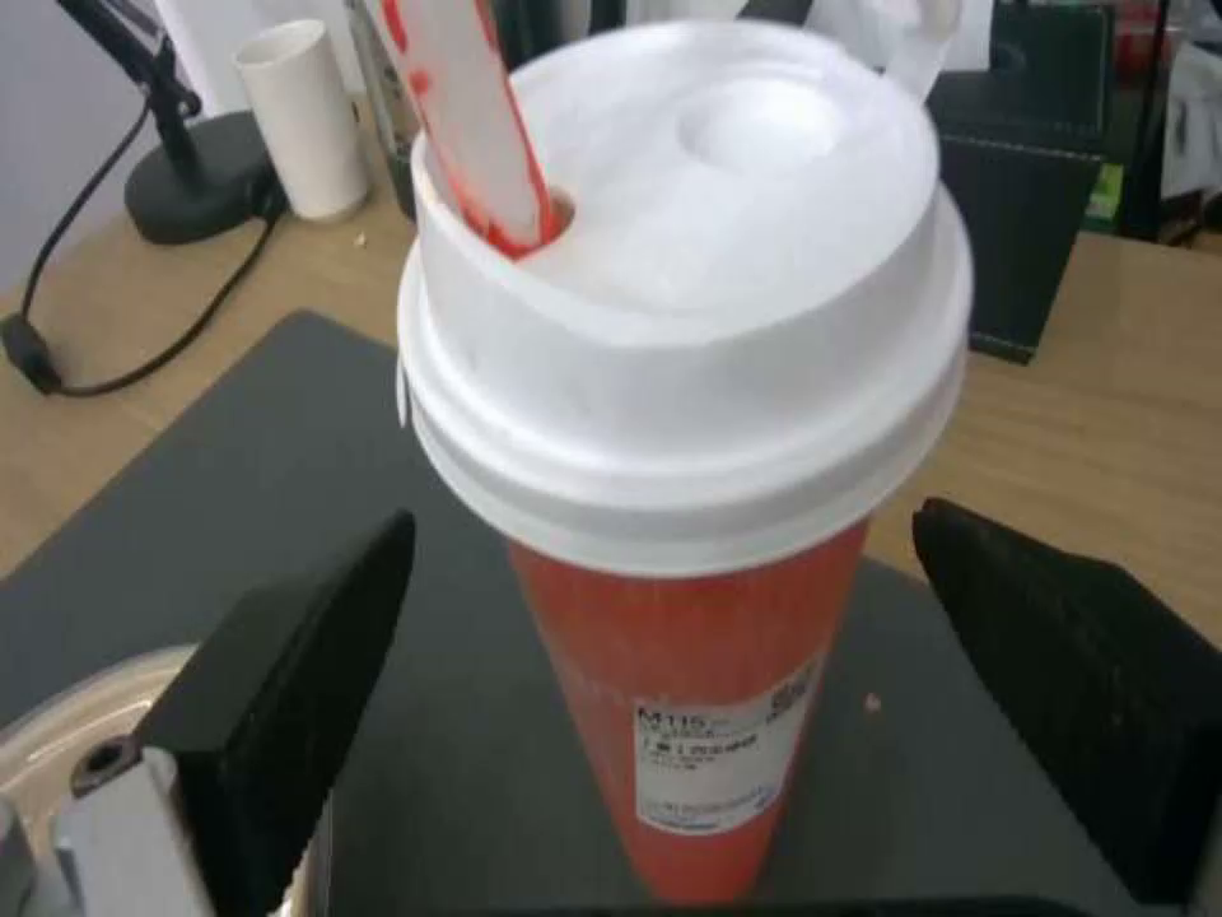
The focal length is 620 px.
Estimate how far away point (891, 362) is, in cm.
7.4
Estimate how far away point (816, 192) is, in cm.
7.8
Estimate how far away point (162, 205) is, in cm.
51.5
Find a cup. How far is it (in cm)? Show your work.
Location: (287, 65)
Edge pixels: (264, 138), (351, 106)
Span in the image = √((351 − 264)² + (138 − 106)²) = 93 px
Real span ≈ 6.8 cm
Depth = focal length × real span ÷ span in the image = 620 × 6.8 ÷ 93 = 45.3 cm
